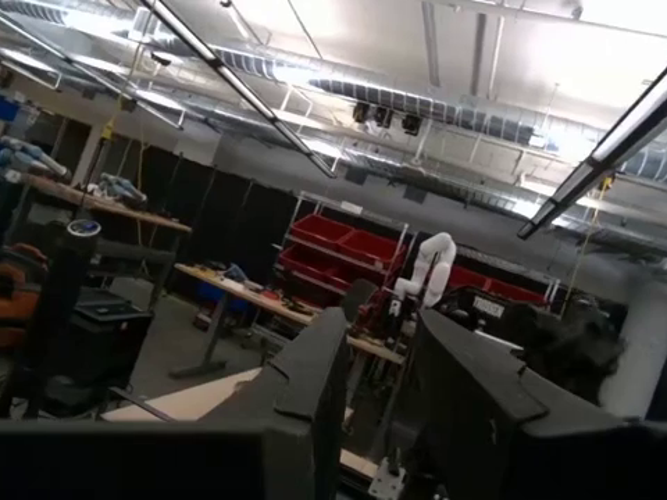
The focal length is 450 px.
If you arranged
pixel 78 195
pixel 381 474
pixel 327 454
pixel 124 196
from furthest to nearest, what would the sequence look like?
pixel 124 196 > pixel 78 195 > pixel 381 474 > pixel 327 454

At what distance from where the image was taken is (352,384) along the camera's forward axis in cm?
326.9

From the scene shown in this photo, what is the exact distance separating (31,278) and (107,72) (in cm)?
341.8

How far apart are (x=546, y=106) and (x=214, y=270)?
113.22 inches

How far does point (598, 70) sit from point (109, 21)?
4.453 m

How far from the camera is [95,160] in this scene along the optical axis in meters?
4.818

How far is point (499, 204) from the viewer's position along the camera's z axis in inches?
178.21

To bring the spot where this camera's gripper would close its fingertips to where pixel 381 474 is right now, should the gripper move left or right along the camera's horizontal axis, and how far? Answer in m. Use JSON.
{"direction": "right", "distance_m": 0.080}

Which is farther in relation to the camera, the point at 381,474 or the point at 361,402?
the point at 361,402

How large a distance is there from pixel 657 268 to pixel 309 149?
148.78 inches

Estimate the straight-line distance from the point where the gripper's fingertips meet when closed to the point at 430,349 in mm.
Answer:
18

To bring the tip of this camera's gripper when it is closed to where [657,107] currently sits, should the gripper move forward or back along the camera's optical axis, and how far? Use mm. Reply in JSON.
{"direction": "forward", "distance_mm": 1807}

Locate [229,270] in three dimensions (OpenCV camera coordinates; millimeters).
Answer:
(-805, 158, 3526)

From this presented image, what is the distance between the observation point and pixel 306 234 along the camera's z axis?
4.129 meters

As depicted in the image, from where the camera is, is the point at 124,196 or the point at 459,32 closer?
the point at 459,32

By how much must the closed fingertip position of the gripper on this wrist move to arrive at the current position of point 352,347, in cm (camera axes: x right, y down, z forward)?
(11.4, 63.0, 286.7)

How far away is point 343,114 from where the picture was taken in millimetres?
4725

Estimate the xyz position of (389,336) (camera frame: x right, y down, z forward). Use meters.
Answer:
(0.381, 0.587, 3.029)

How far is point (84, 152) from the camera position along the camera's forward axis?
483.7cm

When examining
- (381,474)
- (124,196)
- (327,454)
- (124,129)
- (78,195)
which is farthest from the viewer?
(124,129)

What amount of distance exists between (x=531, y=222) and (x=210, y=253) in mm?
3230

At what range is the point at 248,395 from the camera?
6.5 cm

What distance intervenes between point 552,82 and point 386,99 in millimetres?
1299

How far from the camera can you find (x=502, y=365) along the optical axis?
0.075 metres

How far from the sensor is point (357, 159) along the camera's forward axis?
16.043 ft

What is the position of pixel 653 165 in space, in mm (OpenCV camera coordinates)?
(2357, -618, 3237)
